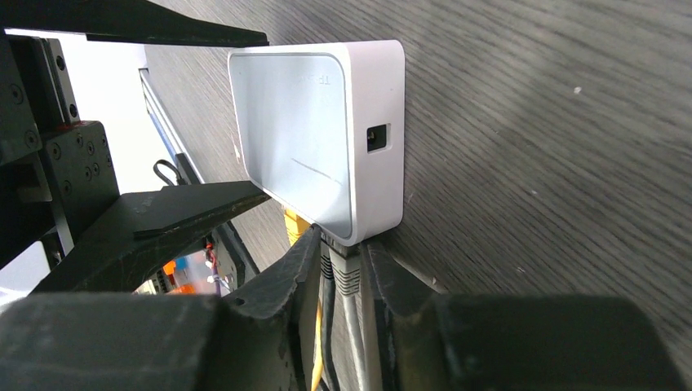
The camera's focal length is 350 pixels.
Depth check: is the spot at pixel (x=641, y=359) in front of the spot at pixel (x=263, y=143) from the camera's point of view?
A) Yes
B) No
A
Which is nearer to us in this shot, the spot at pixel (x=614, y=239) or the spot at pixel (x=405, y=143)?
A) the spot at pixel (x=614, y=239)
B) the spot at pixel (x=405, y=143)
A
The spot at pixel (x=42, y=142) — depth?
A) 26.5 centimeters
B) 54.8 centimeters
C) 12.8 centimeters
D) 113.3 centimeters
C
camera distance: the spot at pixel (x=576, y=142) less than the spot at pixel (x=219, y=50)?
A) Yes
B) No
A
